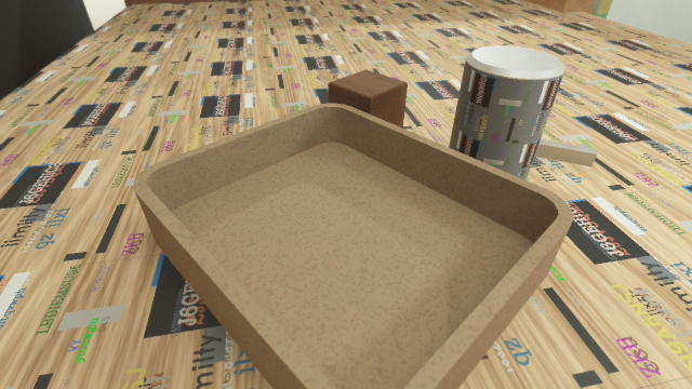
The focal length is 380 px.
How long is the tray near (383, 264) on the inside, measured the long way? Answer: 22.8 cm
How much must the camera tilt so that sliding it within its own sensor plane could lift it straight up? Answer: 37 degrees
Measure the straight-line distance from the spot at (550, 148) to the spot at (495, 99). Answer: 13.4 cm
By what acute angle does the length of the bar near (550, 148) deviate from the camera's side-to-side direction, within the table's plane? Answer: 23 degrees
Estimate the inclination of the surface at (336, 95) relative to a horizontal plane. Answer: 90 degrees
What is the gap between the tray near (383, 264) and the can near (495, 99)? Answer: 2.2 cm
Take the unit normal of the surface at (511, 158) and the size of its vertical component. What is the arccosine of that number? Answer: 90 degrees
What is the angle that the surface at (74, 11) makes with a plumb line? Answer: 0 degrees
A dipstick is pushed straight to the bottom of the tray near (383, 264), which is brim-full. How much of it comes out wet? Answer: 3.9 cm
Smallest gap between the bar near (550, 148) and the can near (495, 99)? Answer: 2.8 cm
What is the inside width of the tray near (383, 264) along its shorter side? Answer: 18.9 cm
